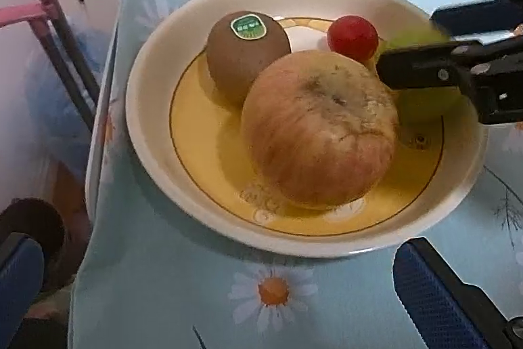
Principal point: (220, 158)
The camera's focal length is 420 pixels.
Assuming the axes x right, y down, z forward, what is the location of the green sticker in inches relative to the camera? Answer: (0.6, -2.0, 9.0)
